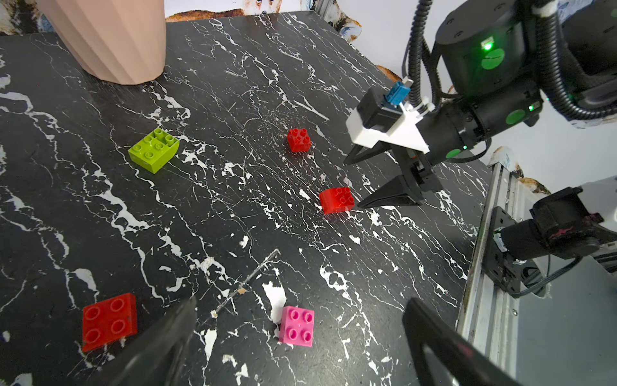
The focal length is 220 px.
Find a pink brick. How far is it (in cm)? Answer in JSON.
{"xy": [296, 326], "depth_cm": 22.8}
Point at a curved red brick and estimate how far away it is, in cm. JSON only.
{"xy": [337, 199], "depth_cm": 31.6}
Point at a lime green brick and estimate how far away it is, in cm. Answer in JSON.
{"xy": [154, 150], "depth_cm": 26.5}
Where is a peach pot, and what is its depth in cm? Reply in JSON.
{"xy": [110, 40], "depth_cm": 25.6}
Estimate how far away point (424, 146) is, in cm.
23.5
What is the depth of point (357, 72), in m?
0.595
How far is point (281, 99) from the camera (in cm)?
42.5
